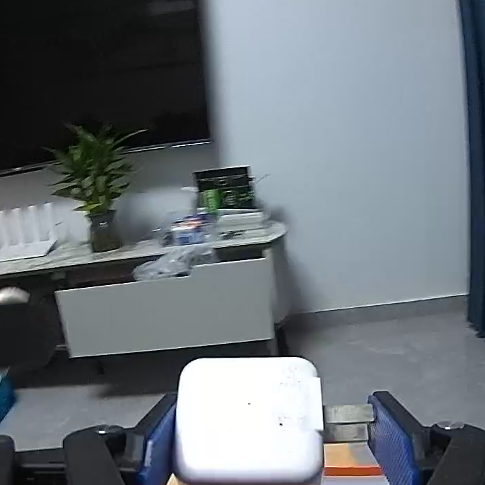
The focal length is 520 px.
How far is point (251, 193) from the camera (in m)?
1.68
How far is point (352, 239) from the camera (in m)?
1.84
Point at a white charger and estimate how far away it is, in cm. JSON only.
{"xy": [246, 432], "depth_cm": 12.0}
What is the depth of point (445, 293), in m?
1.91
